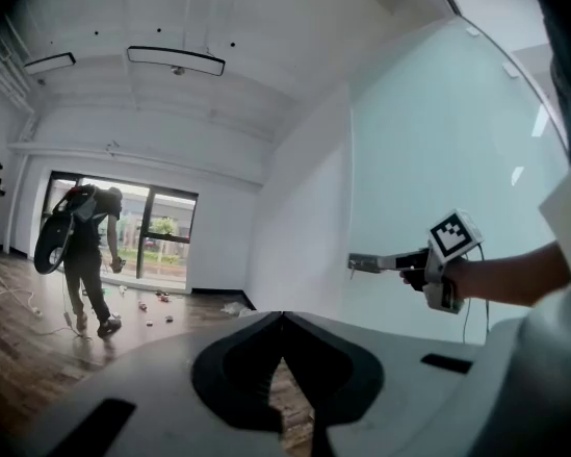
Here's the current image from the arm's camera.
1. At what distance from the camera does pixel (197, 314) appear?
1.7 m.
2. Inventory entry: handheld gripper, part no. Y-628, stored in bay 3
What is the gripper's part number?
Y-628
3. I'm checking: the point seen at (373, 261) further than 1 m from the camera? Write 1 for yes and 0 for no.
0
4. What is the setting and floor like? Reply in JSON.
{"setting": "indoor room with white walls", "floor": "brown wood-look"}
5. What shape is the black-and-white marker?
The marker is square.
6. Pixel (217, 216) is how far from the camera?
2.7 m.
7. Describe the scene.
A person wearing a large pack on their back leans forward near a window in a white-walled room, with small items scattered on the floor. On the right, an arm reaches in holding a gripper-like device with a black-and-white square marker. Dark gripper jaws are visible at the bottom of the view.
